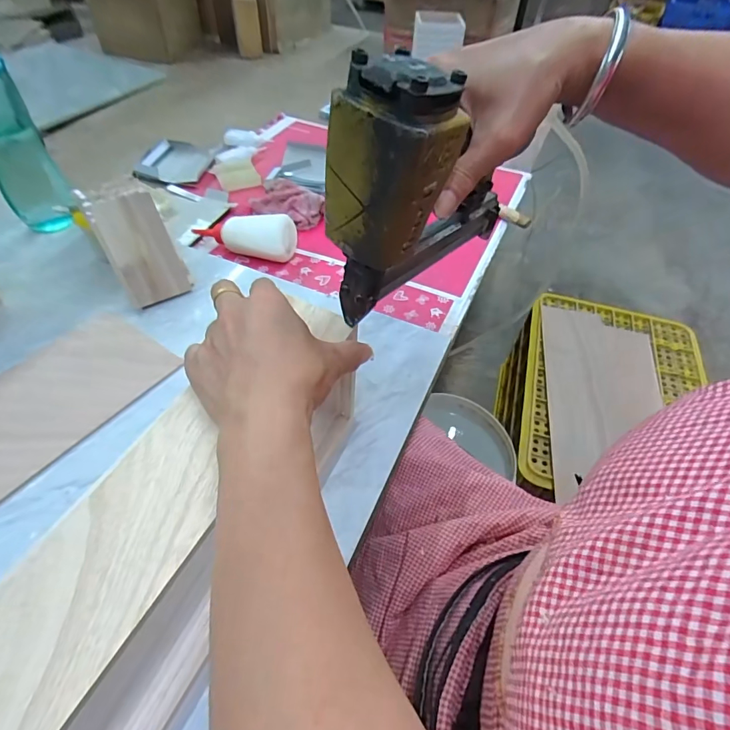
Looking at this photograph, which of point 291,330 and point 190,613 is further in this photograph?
point 190,613

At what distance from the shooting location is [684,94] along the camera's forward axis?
281mm

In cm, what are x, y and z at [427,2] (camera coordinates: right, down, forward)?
(15.5, -90.4, 108.1)

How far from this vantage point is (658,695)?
0.359ft

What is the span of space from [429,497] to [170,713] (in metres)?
0.30

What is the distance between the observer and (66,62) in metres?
1.10

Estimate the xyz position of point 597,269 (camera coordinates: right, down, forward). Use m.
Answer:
(1.002, -0.413, 1.872)

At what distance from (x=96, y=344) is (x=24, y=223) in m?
0.29

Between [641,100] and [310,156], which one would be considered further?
[310,156]

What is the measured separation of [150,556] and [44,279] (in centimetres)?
51.9

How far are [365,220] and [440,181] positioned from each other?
0.05 meters

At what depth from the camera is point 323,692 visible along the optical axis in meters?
0.15

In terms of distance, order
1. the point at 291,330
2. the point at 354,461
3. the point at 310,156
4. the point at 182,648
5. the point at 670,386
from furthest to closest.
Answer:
the point at 670,386, the point at 310,156, the point at 354,461, the point at 182,648, the point at 291,330

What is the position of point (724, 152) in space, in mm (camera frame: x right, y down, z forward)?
(252, -149, 303)

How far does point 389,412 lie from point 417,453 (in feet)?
0.31

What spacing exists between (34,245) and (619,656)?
78.2 cm

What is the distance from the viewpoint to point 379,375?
19.43 inches

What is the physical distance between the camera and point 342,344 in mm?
317

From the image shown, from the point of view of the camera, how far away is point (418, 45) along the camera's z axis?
40.91 inches

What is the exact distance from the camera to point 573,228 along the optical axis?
2074mm

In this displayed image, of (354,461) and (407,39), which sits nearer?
(354,461)

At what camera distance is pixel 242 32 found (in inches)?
47.33

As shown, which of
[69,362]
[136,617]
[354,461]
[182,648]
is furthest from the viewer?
[69,362]
